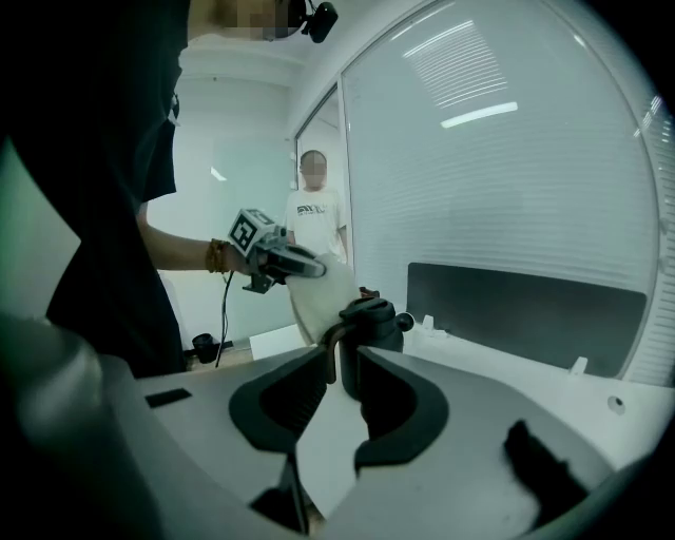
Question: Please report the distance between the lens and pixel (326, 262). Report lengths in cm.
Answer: 29.6

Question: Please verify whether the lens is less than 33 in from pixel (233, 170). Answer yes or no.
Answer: No

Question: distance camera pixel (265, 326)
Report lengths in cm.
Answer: 171.9

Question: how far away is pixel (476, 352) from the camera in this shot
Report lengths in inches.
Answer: 14.1

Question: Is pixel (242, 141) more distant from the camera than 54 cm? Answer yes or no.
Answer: Yes

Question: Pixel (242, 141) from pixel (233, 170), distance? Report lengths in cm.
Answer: 36.7

